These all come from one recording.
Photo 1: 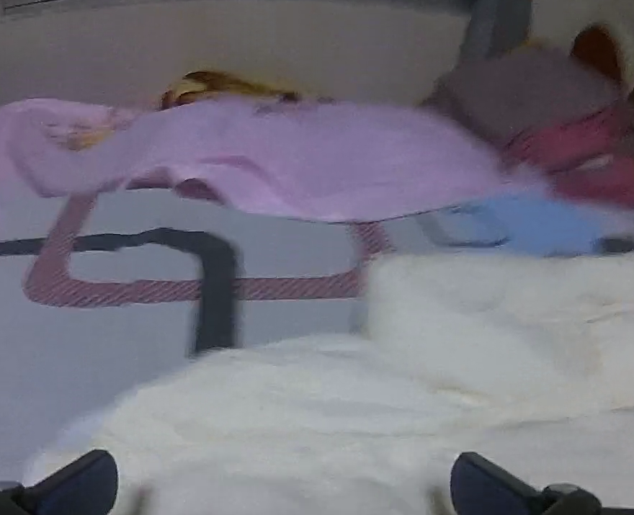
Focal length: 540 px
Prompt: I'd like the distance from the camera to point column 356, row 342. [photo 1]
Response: 0.257 m.

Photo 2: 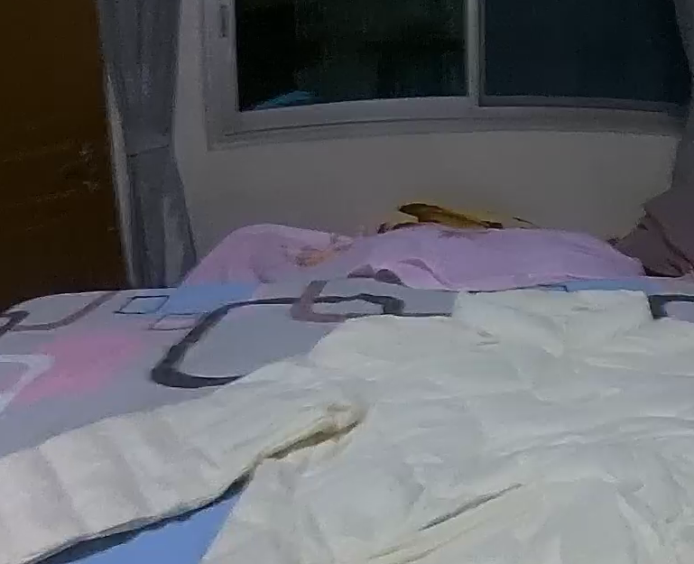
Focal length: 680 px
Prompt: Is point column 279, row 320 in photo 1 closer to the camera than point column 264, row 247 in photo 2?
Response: Yes.

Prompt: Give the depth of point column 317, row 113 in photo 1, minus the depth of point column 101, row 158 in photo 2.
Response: -1.559 m.

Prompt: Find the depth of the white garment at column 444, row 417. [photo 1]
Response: 0.215 m.

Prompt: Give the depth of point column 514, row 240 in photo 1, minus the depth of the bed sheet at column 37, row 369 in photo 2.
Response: -0.332 m.

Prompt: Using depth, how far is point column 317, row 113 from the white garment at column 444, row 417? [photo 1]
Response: 0.616 m.

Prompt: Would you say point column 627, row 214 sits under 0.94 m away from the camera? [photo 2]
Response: No.

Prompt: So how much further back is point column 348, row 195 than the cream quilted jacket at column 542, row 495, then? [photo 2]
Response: 1.934 m.

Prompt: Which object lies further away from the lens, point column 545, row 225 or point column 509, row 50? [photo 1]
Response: Point column 509, row 50.

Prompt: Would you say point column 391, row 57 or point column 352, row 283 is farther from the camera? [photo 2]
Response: Point column 391, row 57.

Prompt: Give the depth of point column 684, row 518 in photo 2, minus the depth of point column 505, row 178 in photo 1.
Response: -0.376 m.

